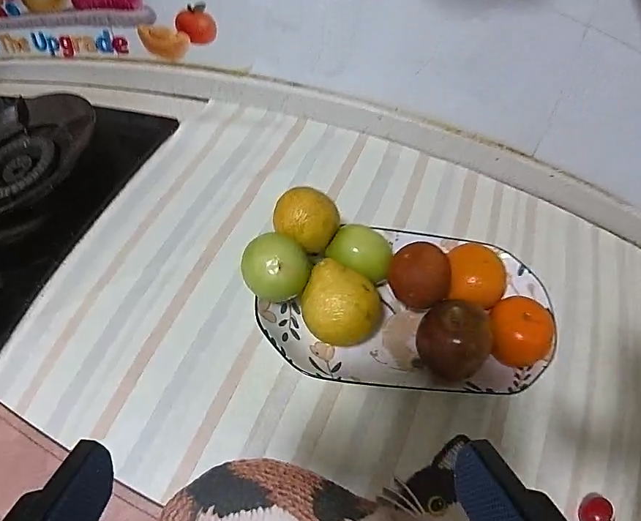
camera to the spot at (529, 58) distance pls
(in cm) 40 cm, roughly.
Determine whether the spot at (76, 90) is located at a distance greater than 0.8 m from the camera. no
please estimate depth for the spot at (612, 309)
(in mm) The spot at (612, 309) sits about 422 mm away.
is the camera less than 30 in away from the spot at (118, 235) yes
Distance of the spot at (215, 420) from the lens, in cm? The depth is 33 cm.
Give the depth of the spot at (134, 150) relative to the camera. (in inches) That's 20 in.
